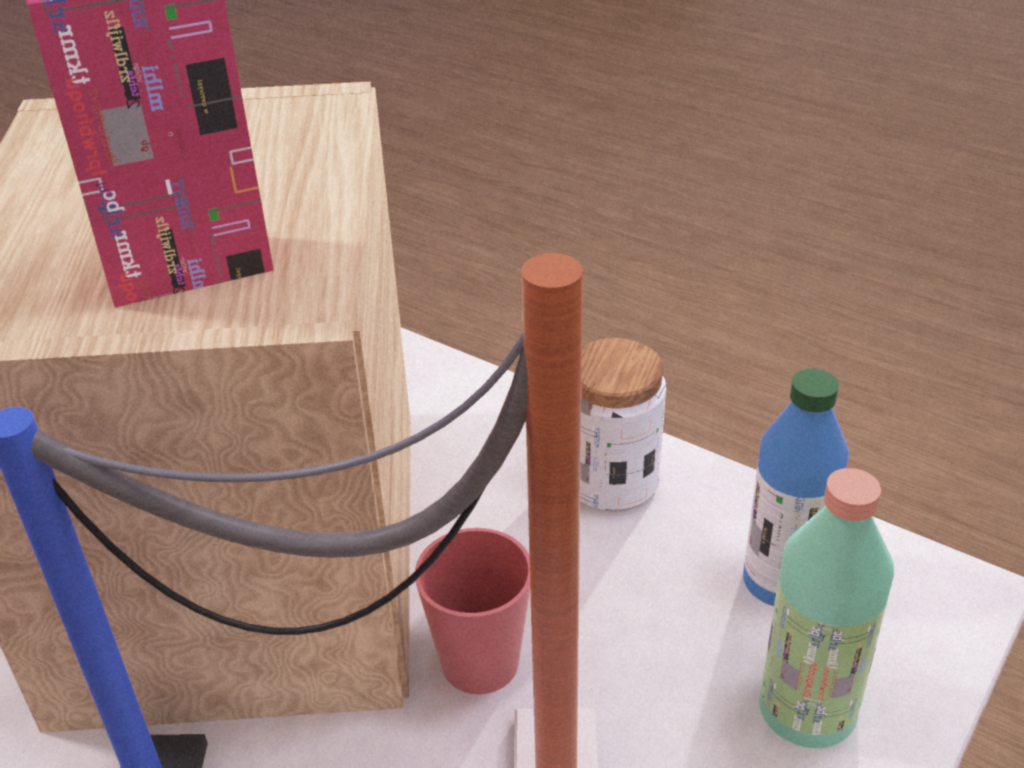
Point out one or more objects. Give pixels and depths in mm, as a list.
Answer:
- jar [620,423]: 908 mm

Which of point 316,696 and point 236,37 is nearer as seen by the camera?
point 316,696

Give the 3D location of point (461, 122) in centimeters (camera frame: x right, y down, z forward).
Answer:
(-11.7, -60.8, 281.4)

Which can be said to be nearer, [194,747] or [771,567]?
[194,747]

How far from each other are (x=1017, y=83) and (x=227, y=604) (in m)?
2.684

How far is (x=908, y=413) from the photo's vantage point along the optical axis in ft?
6.473

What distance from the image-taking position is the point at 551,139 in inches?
107.75

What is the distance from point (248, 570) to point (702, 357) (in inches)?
57.50

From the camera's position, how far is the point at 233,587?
0.746 m

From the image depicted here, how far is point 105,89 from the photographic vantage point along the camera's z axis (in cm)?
59.0

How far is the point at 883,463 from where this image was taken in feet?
6.178

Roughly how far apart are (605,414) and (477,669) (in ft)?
0.701

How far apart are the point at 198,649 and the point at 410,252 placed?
166.5cm

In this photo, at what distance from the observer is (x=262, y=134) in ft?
2.675

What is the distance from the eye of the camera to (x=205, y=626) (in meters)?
0.767

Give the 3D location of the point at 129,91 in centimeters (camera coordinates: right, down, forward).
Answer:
(-18.8, -14.4, 59.5)

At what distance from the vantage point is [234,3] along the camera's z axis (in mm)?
3417

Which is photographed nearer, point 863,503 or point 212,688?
point 863,503
